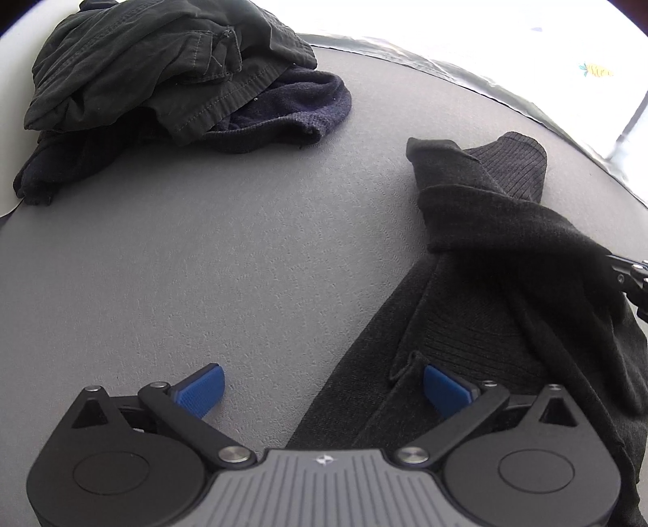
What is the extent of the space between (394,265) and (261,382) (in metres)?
0.11

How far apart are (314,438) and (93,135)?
306mm

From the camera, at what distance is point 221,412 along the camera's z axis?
0.14 m

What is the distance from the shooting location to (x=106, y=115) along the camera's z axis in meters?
0.15

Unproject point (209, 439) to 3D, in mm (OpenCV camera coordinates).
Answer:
(-28, 35, 67)

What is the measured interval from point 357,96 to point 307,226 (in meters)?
0.21

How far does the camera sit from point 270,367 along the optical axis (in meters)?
0.16

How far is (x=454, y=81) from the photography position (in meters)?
0.35

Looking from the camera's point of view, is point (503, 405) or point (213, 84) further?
point (213, 84)

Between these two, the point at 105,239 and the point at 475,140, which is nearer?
the point at 105,239

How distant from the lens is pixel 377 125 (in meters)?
0.26

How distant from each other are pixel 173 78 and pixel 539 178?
33.2 cm

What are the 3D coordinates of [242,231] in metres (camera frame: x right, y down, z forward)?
(-0.054, -0.044, 0.193)

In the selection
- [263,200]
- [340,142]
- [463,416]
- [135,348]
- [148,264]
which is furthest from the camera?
[340,142]

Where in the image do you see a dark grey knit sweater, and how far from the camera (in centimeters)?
(506, 292), 15.9 centimeters

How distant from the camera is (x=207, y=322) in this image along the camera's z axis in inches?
6.50

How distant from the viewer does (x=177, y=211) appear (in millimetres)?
199

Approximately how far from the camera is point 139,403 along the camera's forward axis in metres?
0.08
